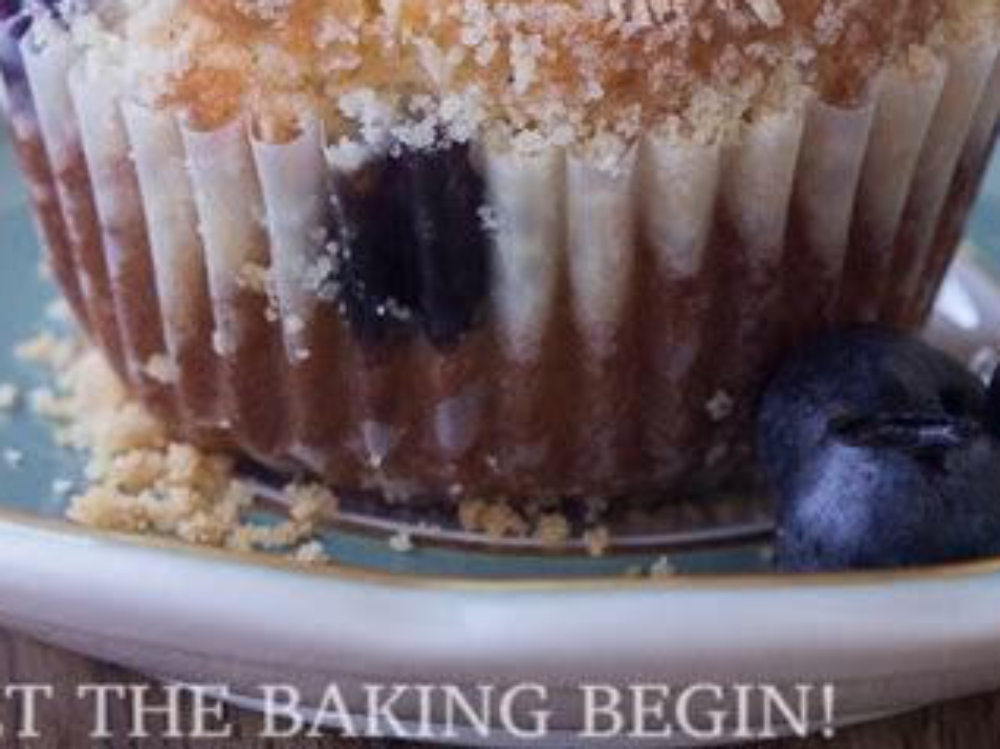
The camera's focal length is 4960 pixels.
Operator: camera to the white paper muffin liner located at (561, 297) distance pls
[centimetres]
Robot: 31.3 cm from the camera.
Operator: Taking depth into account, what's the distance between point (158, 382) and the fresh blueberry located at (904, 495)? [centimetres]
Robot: About 5.4 cm, straight-line.
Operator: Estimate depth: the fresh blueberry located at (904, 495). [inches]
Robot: I'd estimate 11.5 in.
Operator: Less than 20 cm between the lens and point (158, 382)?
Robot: Nope.
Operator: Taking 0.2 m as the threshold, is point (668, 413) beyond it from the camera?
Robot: Yep.
